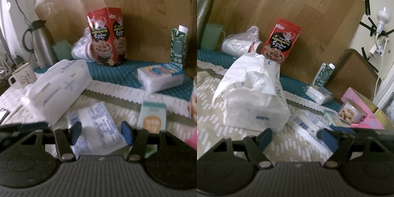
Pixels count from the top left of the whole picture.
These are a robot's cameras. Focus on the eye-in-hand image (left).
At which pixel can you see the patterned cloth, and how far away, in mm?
(5, 97), 385 mm

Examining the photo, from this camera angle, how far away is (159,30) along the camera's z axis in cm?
27.1

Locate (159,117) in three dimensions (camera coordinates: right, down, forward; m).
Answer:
(0.084, 0.027, 0.141)

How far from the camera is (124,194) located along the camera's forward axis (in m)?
0.03

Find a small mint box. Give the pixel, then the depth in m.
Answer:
(152, 119), 0.141 m

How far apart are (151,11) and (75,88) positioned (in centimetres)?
32.0

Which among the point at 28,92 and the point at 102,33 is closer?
the point at 28,92

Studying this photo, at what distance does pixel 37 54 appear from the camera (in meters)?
0.48

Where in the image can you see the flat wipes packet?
(94, 129)

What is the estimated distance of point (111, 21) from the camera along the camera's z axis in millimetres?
254

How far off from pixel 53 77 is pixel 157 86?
0.643 feet

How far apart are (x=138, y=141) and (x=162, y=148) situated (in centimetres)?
1.8

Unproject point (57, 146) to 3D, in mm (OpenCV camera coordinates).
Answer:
(-27, 31, 66)

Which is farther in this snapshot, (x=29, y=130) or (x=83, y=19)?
(x=83, y=19)

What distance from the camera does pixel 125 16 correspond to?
11.86 inches

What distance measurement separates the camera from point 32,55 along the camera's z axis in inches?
23.85

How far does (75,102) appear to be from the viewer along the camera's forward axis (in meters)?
0.23

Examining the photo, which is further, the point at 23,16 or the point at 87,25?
the point at 23,16

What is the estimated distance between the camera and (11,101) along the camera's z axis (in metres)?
0.33

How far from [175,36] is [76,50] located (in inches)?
13.89
